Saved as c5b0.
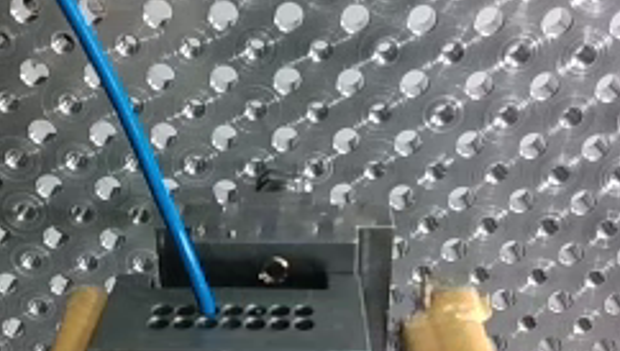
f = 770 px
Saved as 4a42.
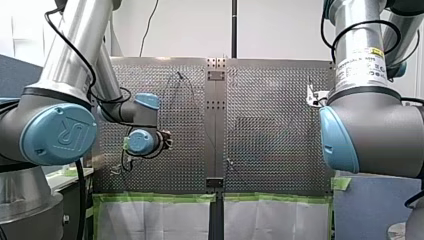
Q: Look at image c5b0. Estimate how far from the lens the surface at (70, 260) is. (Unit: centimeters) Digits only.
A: 27.1
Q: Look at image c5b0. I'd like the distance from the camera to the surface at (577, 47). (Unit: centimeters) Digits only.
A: 24.2
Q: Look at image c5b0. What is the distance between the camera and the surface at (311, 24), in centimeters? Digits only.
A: 23.7
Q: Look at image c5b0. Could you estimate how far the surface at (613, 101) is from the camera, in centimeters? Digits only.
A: 25.0
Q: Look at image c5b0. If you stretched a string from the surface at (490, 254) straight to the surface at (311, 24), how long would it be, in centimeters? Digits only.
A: 10.3
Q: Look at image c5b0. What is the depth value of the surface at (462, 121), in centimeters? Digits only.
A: 25.2
